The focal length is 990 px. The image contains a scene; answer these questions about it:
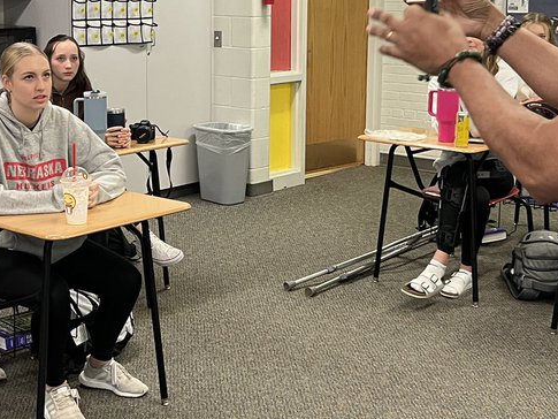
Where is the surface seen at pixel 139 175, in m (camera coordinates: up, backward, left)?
(0.22, -6.33, 0.90)

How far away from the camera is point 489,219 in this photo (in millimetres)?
6163

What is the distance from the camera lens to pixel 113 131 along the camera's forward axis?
4662mm

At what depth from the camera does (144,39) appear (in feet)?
20.6

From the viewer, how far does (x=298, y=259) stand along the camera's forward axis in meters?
5.38

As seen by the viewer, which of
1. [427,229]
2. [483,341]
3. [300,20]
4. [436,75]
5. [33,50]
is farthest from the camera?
[300,20]

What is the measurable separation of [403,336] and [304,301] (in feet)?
1.88

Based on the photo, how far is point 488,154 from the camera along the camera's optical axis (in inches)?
190

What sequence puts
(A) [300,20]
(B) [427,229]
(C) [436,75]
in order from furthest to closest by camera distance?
(A) [300,20] → (B) [427,229] → (C) [436,75]

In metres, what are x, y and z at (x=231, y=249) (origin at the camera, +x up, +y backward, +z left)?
(-0.22, -5.55, 0.27)

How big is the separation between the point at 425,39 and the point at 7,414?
2575 mm

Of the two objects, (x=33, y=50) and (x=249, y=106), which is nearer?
(x=33, y=50)

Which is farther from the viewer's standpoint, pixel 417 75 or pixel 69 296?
pixel 417 75

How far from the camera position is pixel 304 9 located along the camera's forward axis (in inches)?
283

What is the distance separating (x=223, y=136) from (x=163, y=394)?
3.18 m

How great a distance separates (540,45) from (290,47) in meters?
5.89

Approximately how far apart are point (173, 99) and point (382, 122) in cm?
221

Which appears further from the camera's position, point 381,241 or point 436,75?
point 381,241

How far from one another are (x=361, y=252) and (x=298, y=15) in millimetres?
2352

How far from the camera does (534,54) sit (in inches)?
54.5

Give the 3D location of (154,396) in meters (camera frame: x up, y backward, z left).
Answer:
(-0.67, -3.59, 0.45)

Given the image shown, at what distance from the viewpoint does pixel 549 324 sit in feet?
15.0

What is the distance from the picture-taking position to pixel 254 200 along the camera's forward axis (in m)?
6.76
